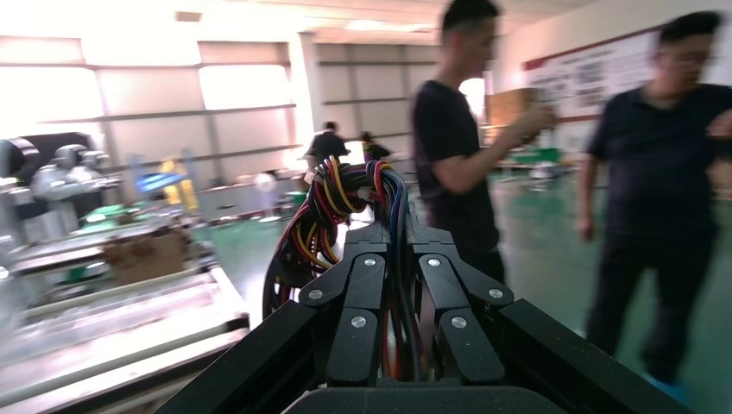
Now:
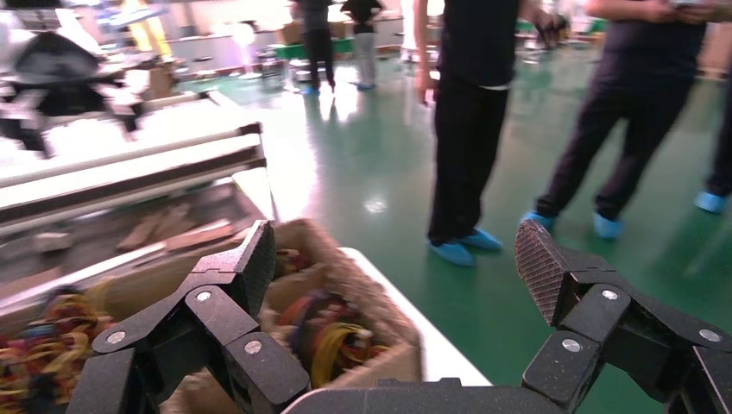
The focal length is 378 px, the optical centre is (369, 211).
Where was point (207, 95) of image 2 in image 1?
[208, 269]
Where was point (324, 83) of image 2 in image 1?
[340, 225]
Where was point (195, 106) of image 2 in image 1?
[192, 289]
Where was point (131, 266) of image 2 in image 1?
out of view
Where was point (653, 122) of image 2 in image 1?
[685, 272]
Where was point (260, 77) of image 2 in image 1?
[279, 219]
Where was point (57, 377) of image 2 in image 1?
out of view
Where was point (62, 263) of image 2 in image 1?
out of view
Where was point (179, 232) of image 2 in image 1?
out of view
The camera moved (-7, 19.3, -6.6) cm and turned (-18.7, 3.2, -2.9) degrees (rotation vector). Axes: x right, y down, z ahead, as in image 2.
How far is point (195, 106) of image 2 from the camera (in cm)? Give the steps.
Match in image 1: (192, 289)
Lens distortion: small
With the camera's turn undone = (192, 289) rotated by (18.7, -3.2, 2.9) degrees = (167, 155)
Disparity in y = 155 − 106 = 49 px
Pixels from centre = 155 − 211 = -56 px
Depth = (focal length × move down − pixels from centre × move ahead) / disparity = (378 × 19.3 − (-56) × (-6.6)) / 49 = (7295.4 − 369.6) / 49 = 6925.8 / 49 = 141.3 cm
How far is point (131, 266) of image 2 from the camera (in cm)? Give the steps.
Match in image 1: out of view, so can't triangulate
Depth ≈ 130.2 cm
